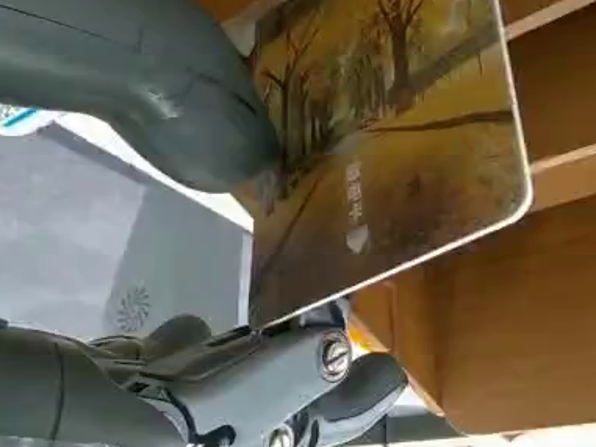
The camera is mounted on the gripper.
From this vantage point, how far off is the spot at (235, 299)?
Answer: Close to 143.8 cm.
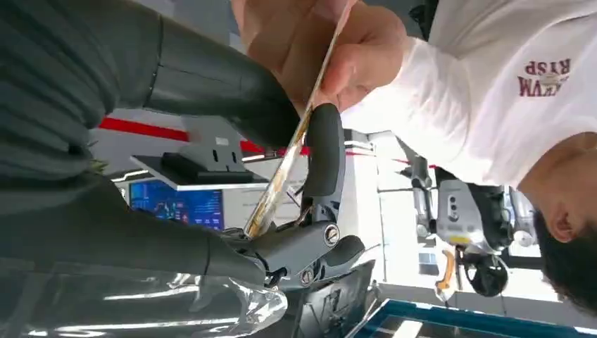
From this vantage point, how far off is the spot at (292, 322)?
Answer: Close to 249.0 cm.
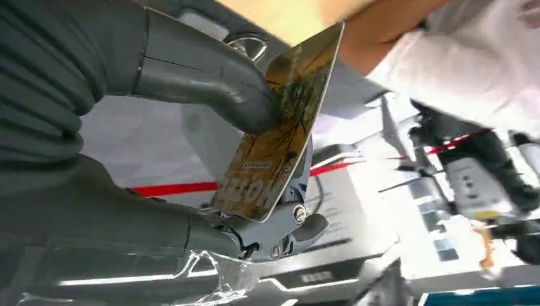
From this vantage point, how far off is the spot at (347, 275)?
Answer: Close to 512.6 cm.
